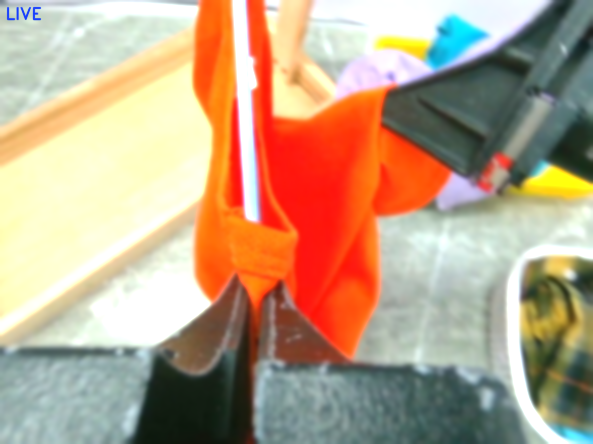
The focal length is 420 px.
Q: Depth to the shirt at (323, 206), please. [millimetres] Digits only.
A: 260
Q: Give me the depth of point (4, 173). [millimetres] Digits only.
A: 548
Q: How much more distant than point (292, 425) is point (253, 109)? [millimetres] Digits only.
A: 107
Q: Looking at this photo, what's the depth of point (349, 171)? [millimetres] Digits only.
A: 264
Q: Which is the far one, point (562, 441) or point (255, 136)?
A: point (562, 441)
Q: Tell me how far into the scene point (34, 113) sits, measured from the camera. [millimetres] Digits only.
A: 537
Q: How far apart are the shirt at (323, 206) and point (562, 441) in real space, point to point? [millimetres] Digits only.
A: 424
